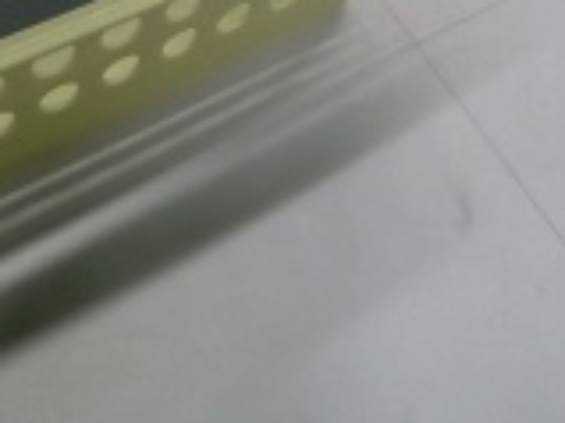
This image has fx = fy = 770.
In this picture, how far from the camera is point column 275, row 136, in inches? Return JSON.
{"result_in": 7.8}
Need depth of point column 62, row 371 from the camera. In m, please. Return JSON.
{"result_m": 0.167}
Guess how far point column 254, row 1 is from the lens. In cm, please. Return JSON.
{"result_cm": 18.0}
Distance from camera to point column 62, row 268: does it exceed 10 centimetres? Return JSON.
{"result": true}
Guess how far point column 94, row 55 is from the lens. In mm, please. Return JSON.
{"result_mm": 161}
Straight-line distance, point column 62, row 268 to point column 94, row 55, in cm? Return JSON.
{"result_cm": 4.9}
